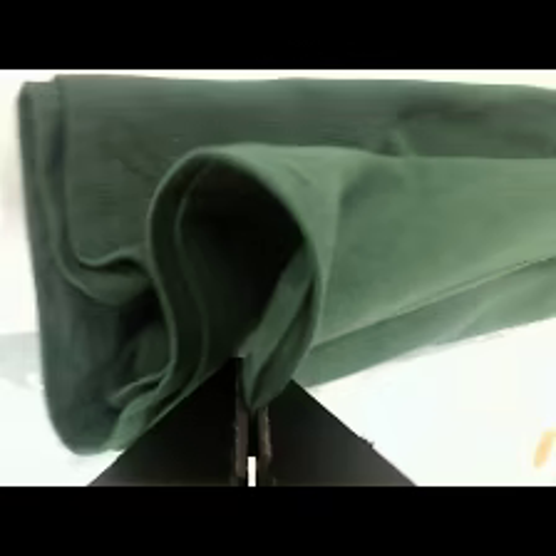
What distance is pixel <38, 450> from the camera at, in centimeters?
20.4 centimeters.
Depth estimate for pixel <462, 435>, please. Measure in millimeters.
Roughly 401 millimeters.
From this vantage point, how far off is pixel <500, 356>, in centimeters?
I'd estimate 40.7 centimeters.
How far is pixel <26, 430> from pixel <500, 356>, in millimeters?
That's roughly 319 millimeters.
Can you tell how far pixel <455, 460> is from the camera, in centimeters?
40.2 centimeters from the camera.
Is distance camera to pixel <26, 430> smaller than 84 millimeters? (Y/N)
N
